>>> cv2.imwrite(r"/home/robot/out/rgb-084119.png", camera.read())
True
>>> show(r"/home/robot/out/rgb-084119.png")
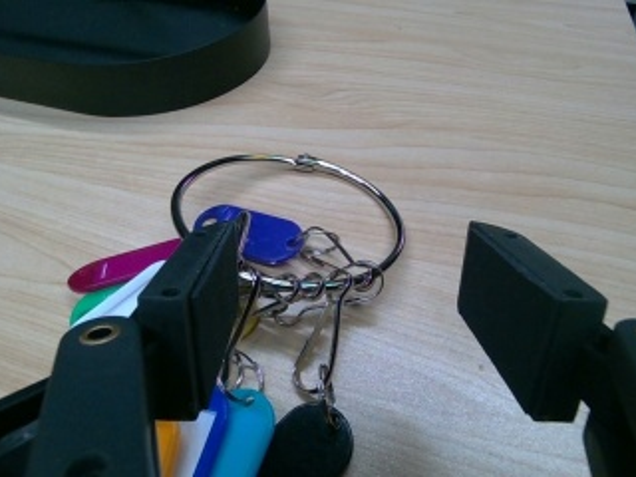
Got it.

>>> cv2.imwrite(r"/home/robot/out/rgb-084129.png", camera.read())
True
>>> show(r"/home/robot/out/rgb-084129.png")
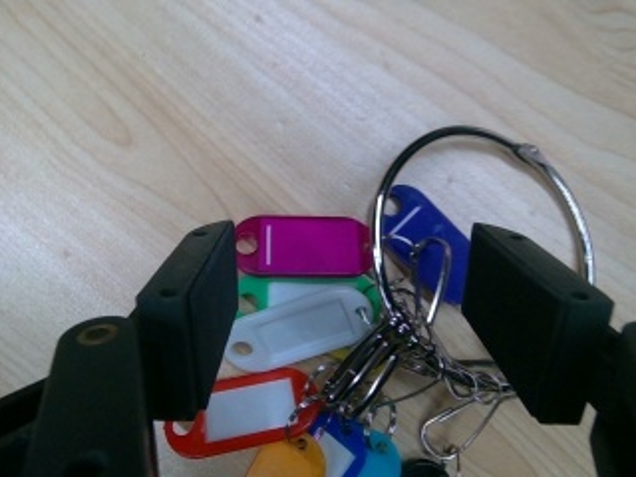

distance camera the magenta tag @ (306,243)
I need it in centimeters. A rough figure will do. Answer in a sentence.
The z-distance from the camera to the magenta tag @ (306,243) is 14 centimeters.
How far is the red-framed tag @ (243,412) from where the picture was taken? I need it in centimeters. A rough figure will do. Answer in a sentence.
The camera's distance to the red-framed tag @ (243,412) comes out to 13 centimeters.
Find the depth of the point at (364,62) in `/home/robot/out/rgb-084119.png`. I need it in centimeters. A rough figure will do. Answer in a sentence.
Along the camera's viewing axis, the point at (364,62) in `/home/robot/out/rgb-084119.png` is 27 centimeters out.
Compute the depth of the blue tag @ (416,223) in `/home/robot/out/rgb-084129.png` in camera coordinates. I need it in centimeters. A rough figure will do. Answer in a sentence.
The distance between the lens and the blue tag @ (416,223) in `/home/robot/out/rgb-084129.png` is 14 centimeters.
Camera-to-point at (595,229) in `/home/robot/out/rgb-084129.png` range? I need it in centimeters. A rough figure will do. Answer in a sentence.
The point at (595,229) in `/home/robot/out/rgb-084129.png` sits 16 centimeters from the camera.
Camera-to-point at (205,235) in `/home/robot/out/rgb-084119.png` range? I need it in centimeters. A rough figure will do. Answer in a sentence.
Looking through the camera, the point at (205,235) in `/home/robot/out/rgb-084119.png` is about 9 centimeters away.
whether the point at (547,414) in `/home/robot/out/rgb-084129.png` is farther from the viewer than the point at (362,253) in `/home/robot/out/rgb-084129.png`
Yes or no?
no
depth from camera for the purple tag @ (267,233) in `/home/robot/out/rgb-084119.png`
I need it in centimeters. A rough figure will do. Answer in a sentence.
Measured from the camera, the purple tag @ (267,233) in `/home/robot/out/rgb-084119.png` is 17 centimeters away.
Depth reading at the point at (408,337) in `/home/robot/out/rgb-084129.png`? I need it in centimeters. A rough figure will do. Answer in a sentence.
The picture puts the point at (408,337) in `/home/robot/out/rgb-084129.png` at a depth of 13 centimeters.
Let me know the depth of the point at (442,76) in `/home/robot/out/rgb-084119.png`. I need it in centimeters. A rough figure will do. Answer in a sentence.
From where the picture was taken, the point at (442,76) in `/home/robot/out/rgb-084119.png` is about 26 centimeters away.
